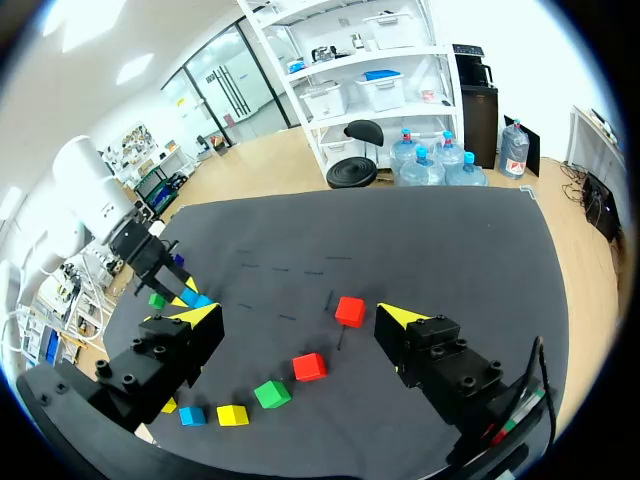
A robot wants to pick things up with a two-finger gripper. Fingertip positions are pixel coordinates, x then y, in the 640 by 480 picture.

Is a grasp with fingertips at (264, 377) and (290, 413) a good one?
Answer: Yes

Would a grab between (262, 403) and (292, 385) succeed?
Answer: Yes

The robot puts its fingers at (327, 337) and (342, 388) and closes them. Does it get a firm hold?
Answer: No

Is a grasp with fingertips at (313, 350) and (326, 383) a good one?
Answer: Yes

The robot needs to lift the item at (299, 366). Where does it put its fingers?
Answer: [[294, 373], [333, 363]]

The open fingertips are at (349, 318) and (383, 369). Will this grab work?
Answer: No

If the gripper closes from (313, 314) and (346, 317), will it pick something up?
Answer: No

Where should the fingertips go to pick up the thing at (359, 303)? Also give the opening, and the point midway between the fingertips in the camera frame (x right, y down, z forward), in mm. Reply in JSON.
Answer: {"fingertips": [[335, 311], [371, 318]], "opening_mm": 53, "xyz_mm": [62, 110, 262]}

